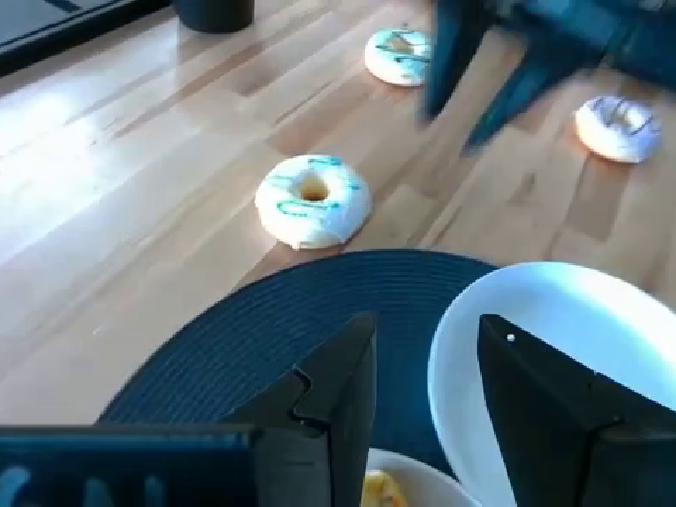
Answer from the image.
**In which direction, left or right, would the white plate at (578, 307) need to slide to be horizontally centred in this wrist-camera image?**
left

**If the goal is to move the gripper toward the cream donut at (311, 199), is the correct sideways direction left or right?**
left

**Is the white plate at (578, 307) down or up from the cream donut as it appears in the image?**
down

